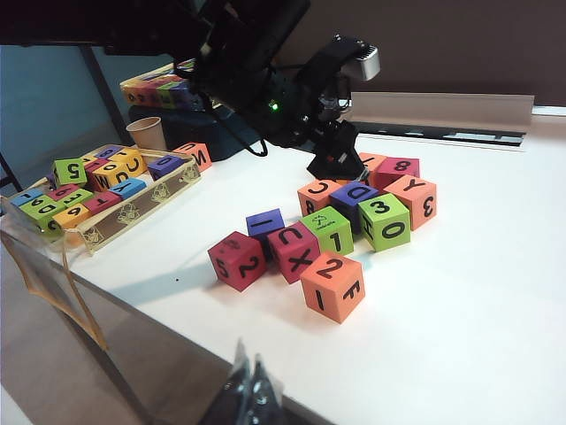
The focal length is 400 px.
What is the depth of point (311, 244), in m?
0.501
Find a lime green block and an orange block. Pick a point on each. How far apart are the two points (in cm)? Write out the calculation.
Lime green block: pixel (384, 217), depth ≈ 51.2 cm
Orange block: pixel (332, 281), depth ≈ 43.1 cm
Gap in the image plane ≈ 10.0 cm
Depth gap = 51.2 - 43.1 = 8.1 cm
Distance = √(gap in the image plane² + depth gap²) = √(10.0² + 8.1²) = 12.9 cm
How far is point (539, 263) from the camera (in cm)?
46.2
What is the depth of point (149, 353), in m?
1.396
